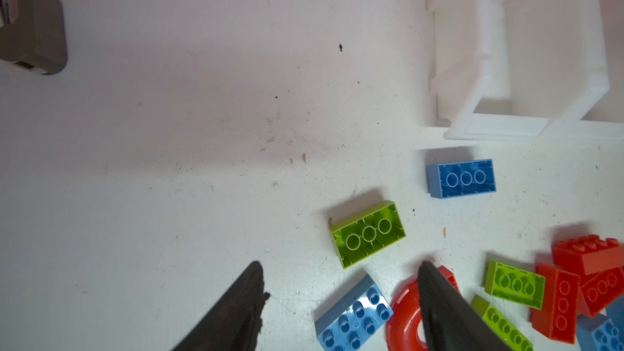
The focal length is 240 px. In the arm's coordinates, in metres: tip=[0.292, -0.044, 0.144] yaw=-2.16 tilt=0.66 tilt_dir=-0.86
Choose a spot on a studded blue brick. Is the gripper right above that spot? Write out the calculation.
Studded blue brick: pixel (352, 320)
Where the gripper would land: (309, 223)
Offset right in the image ≈ 0.037 m
Offset up in the image ≈ -0.073 m
Image right, in the arm's axes = (cos(yaw), sin(yaw)) = (cos(-2.16), sin(-2.16)) = (-0.556, -0.831)
Image up, in the arm's axes = (-sin(yaw), cos(yaw)) = (0.831, -0.556)
Move = offset right * image right + offset up * image up = 0.037 * (-0.556, -0.831) + (-0.073) * (0.831, -0.556) = (-0.081, 0.010) m
New position = tip + move = (0.292, -0.044) + (-0.081, 0.010) = (0.211, -0.034) m
Distance to move = sqrt((-0.081)^2 + 0.010^2) = 0.082 m
Lined up (within 0.02 m)? 0.082 >= 0.02, so no
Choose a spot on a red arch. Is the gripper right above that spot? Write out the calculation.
Red arch: pixel (404, 316)
Where the gripper would land: (309, 223)
Offset right in the image ≈ 0.089 m
Offset up in the image ≈ -0.079 m
Image right, in the arm's axes = (cos(yaw), sin(yaw)) = (cos(-2.16), sin(-2.16)) = (-0.556, -0.831)
Image up, in the arm's axes = (-sin(yaw), cos(yaw)) = (0.831, -0.556)
Move = offset right * image right + offset up * image up = 0.089 * (-0.556, -0.831) + (-0.079) * (0.831, -0.556) = (-0.115, -0.030) m
New position = tip + move = (0.292, -0.044) + (-0.115, -0.030) = (0.177, -0.074) m
Distance to move = sqrt((-0.115)^2 + (-0.030)^2) = 0.119 m
Lined up (within 0.02 m)? 0.119 >= 0.02, so no
